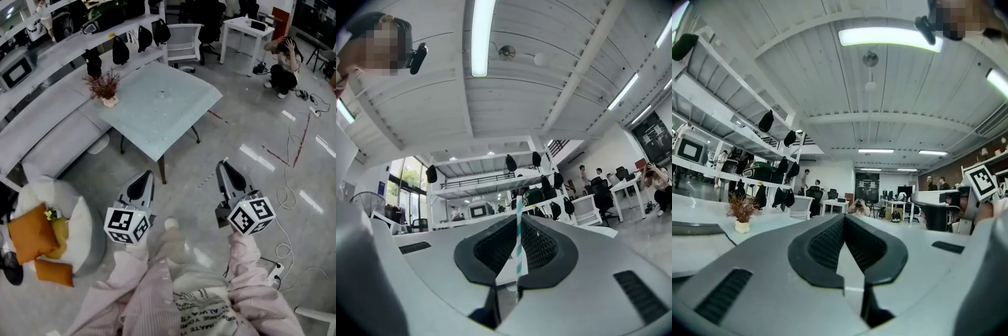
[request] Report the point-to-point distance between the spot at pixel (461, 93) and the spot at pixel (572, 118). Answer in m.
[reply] The distance is about 2.87 m.
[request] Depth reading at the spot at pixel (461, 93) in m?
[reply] Close to 1.27 m.
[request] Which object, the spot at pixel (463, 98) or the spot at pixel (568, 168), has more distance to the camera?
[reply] The farther one is the spot at pixel (568, 168).
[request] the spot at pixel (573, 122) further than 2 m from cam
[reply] yes
